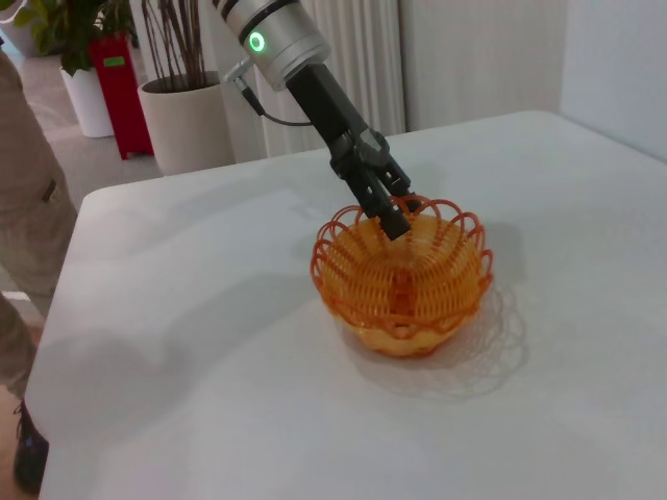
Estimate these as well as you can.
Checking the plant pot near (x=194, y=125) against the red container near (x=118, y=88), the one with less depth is the plant pot.
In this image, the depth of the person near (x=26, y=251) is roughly 1.056 meters.
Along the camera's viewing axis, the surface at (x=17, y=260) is 1.067 meters out.
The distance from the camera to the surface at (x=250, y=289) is 0.503 meters.
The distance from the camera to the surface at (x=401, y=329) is 0.381 meters.
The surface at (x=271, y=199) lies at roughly 0.663 meters from the camera.
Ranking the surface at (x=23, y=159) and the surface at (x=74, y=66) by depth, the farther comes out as the surface at (x=74, y=66).
